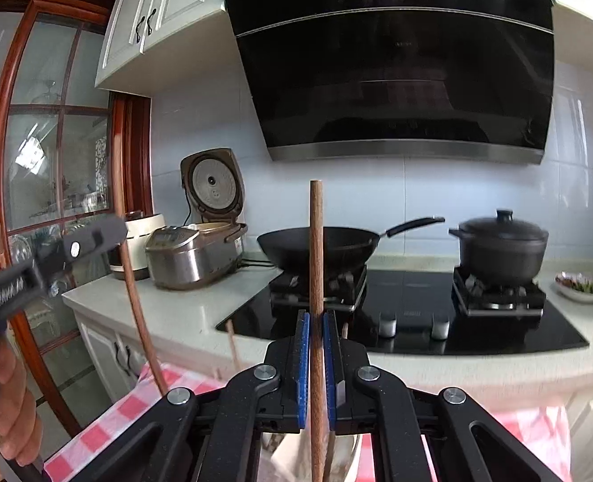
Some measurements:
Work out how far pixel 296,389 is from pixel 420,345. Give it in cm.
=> About 45.0 cm apart.
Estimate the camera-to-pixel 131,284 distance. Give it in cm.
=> It's roughly 15.3 cm from the lens.
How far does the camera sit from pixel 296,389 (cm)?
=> It's 7.0 cm away.
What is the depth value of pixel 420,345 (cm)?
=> 43.4 cm.
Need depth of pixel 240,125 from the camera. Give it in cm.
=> 102.0 cm or so.
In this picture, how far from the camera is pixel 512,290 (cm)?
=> Approximately 47.1 cm.
